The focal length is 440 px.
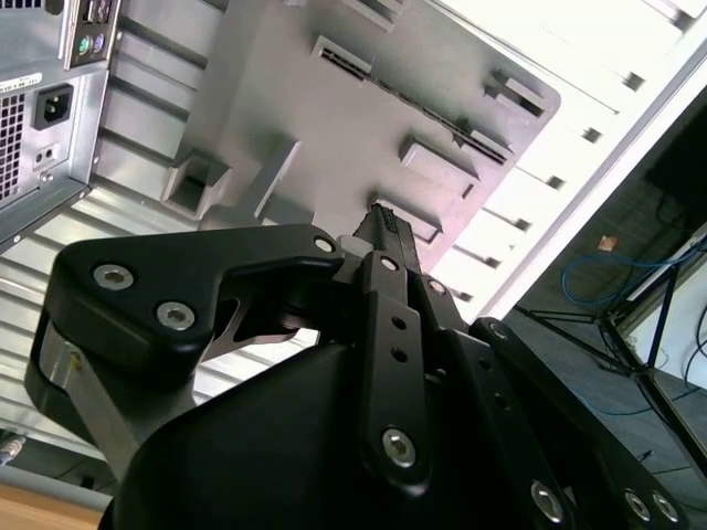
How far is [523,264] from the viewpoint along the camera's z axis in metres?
0.361

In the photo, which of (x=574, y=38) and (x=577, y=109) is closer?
(x=574, y=38)

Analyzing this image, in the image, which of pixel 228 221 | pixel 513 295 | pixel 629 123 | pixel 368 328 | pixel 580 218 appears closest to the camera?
pixel 368 328

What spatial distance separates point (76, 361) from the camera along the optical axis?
0.250ft

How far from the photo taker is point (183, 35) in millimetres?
283

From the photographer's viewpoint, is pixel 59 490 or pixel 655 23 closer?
pixel 655 23

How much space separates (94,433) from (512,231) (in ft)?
1.063

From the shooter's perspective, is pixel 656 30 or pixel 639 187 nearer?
pixel 656 30

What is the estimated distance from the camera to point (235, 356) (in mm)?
434

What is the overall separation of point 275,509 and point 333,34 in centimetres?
27.7

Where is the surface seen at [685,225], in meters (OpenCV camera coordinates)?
(0.914, -0.098, 1.185)

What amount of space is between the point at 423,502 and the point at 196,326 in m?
0.046

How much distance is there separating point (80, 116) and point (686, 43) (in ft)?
1.310

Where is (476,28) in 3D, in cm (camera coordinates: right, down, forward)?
(7.8, -14.7, 27.3)

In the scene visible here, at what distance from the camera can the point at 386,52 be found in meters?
0.276

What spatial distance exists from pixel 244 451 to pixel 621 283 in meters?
1.490

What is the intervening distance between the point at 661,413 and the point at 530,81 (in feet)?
3.515

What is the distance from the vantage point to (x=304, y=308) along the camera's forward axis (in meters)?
0.116

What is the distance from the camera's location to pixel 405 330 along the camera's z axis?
96 mm

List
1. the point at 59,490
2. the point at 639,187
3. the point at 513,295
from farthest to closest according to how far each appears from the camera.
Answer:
the point at 639,187
the point at 59,490
the point at 513,295

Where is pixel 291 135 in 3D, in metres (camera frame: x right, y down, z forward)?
(-0.043, -0.088, 0.307)

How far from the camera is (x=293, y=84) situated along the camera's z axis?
0.289 metres

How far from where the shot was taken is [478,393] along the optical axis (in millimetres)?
85
